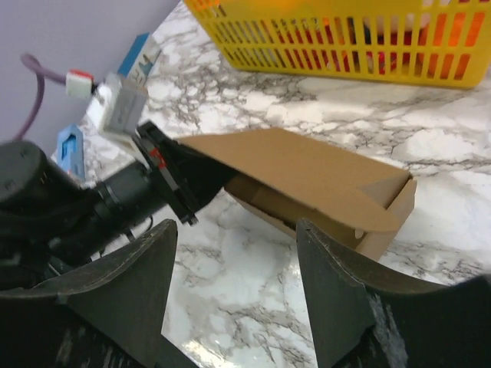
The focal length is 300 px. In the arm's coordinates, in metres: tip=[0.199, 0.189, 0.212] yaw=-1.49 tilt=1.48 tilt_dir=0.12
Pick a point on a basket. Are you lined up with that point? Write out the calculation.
Basket: at (428, 42)
Where the gripper would land if lowered vertically: (319, 307)
Offset right in the picture ≈ 0.169 m
Offset up in the picture ≈ 0.237 m
Picture right, in the arm's axes = (cos(yaw), sin(yaw)) = (cos(-1.49), sin(-1.49)) = (0.081, -0.997)
Picture up, in the arm's axes = (-sin(yaw), cos(yaw)) = (0.997, 0.081)
Move = offset right · picture right + offset up · picture up = 0.169 · (0.081, -0.997) + 0.237 · (0.997, 0.081) = (0.250, -0.149) m
Target = tip + move = (0.199, 0.189) + (0.250, -0.149) = (0.449, 0.040) m
Distance to move = √(0.250² + (-0.149)²) = 0.291 m
Lined up (within 0.02 m)? 0.291 ≥ 0.02, so no
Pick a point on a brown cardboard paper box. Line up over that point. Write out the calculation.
Brown cardboard paper box: at (327, 172)
Where the gripper would land if lowered vertically: (319, 307)
Offset right in the picture ≈ 0.041 m
Offset up in the picture ≈ 0.085 m
Picture right, in the arm's axes = (cos(yaw), sin(yaw)) = (cos(-1.49), sin(-1.49)) = (0.081, -0.997)
Picture up, in the arm's axes = (-sin(yaw), cos(yaw)) = (0.997, 0.081)
Move = offset right · picture right + offset up · picture up = 0.041 · (0.081, -0.997) + 0.085 · (0.997, 0.081) = (0.088, -0.034) m
Target = tip + move = (0.199, 0.189) + (0.088, -0.034) = (0.287, 0.155) m
Distance to move = √(0.088² + (-0.034)²) = 0.094 m
Lined up before the move (within 0.02 m)? 0.094 ≥ 0.02, so no
